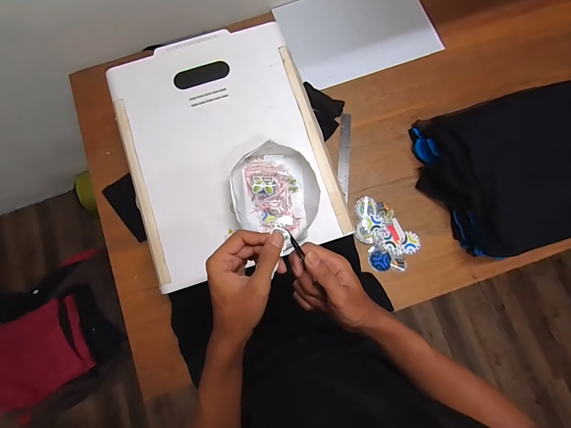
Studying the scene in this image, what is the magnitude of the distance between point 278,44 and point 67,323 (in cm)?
93.1

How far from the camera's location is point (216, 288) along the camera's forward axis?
316 millimetres

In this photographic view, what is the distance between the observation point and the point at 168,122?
23.76 inches

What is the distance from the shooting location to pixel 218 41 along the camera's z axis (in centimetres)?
63.8

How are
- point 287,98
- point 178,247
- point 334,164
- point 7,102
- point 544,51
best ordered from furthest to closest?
point 7,102 > point 544,51 > point 334,164 > point 287,98 > point 178,247

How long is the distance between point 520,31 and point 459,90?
0.281 m

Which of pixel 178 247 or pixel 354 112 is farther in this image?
pixel 354 112

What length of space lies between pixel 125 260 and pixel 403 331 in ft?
2.085

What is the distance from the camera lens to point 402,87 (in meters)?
0.840

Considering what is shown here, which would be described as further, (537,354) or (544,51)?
(537,354)

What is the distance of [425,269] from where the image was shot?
75.3cm

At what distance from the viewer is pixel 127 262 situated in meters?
0.696

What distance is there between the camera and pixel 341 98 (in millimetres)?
816

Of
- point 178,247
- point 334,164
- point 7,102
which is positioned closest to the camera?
point 178,247

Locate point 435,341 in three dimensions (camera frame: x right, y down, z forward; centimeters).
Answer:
(73.9, 63.6, 151.5)

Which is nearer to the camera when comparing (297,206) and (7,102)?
(297,206)

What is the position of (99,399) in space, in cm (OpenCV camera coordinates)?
(-86.4, 85.6, 126.9)

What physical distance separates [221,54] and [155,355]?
2.310ft

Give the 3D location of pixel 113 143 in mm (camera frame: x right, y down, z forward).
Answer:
(-480, -195, 775)

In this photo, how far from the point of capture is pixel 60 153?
167.5 cm

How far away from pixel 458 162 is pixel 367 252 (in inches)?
11.34

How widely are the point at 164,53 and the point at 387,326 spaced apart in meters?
0.685

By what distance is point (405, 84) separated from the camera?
844 mm
